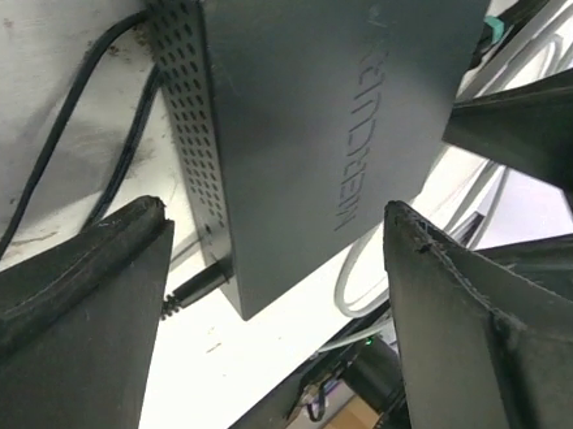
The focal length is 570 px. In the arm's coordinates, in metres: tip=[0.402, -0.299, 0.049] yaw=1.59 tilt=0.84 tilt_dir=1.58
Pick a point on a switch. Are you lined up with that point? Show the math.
Switch: at (341, 47)
Going straight down, the gripper lands at: (254, 193)
Gap right in the picture ~ 0.028 m
Gap up in the picture ~ 0.036 m
Picture right, in the arm's axes = (cos(yaw), sin(yaw)) = (cos(1.59), sin(1.59)) = (-0.019, 1.000)
Picture up, in the arm's axes = (-sin(yaw), cos(yaw)) = (-1.000, -0.019)
Move = gap right * picture right + gap up * picture up = 0.028 * (-0.019, 1.000) + 0.036 * (-1.000, -0.019) = (-0.037, 0.027) m
Goal = tip + move = (0.402, -0.299) + (-0.037, 0.027) = (0.365, -0.272) m
Distance to move = sqrt((-0.037)**2 + 0.027**2) = 0.046 m
Lined up (within 0.02 m)? 0.046 >= 0.02, so no
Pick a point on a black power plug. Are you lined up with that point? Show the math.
Black power plug: at (193, 287)
Going straight down, the gripper lands at: (254, 193)
Gap right in the picture ~ -0.018 m
Gap up in the picture ~ -0.059 m
Picture right, in the arm's axes = (cos(yaw), sin(yaw)) = (cos(1.59), sin(1.59)) = (-0.019, 1.000)
Picture up, in the arm's axes = (-sin(yaw), cos(yaw)) = (-1.000, -0.019)
Move = gap right * picture right + gap up * picture up = -0.018 * (-0.019, 1.000) + (-0.059) * (-1.000, -0.019) = (0.059, -0.017) m
Goal = tip + move = (0.402, -0.299) + (0.059, -0.017) = (0.461, -0.316) m
Distance to move = sqrt(0.059**2 + (-0.017)**2) = 0.061 m
Lined up (within 0.02 m)? 0.061 >= 0.02, so no
